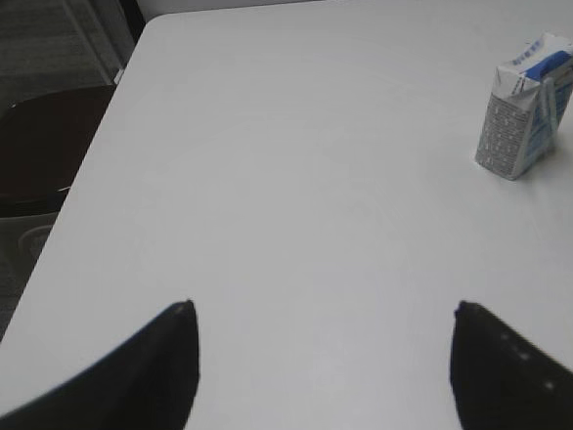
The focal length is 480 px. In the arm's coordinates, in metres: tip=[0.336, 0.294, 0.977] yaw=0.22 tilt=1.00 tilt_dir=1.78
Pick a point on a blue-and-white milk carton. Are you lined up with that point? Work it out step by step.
Blue-and-white milk carton: at (528, 107)
Going straight down, the gripper lands: below the picture
Error right in the picture: about 0.156 m
Error up in the picture: about 0.230 m
Picture right, in the arm's axes = (cos(yaw), sin(yaw)) = (cos(0.22), sin(0.22)) = (0.976, 0.218)
Picture up, in the arm's axes = (-sin(yaw), cos(yaw)) = (-0.218, 0.976)
Move = error right * picture right + error up * picture up = 0.156 * (0.976, 0.218) + 0.230 * (-0.218, 0.976) = (0.102, 0.258) m
Goal = tip + move = (0.336, 0.294) + (0.102, 0.258) = (0.438, 0.552) m
Length of the move = sqrt(0.102^2 + 0.258^2) = 0.277 m
Lined up (within 0.02 m)? 0.277 >= 0.02, so no
